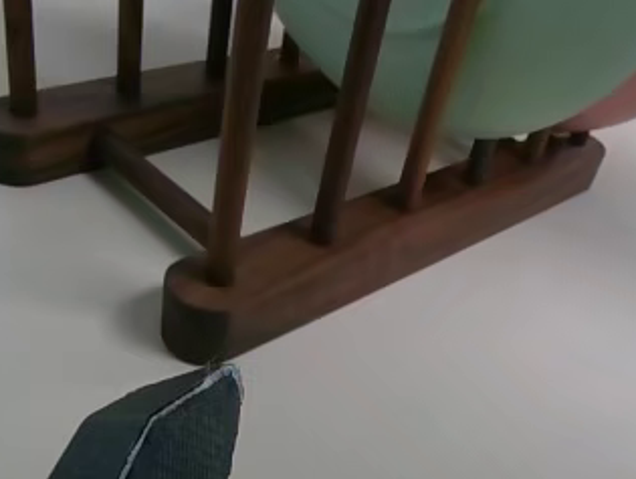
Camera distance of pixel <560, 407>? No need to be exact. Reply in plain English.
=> Pixel <560, 407> sits 23 cm from the camera.
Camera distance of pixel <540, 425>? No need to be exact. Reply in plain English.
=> Pixel <540, 425> sits 22 cm from the camera.
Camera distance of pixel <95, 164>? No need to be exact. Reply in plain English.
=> Pixel <95, 164> sits 28 cm from the camera.
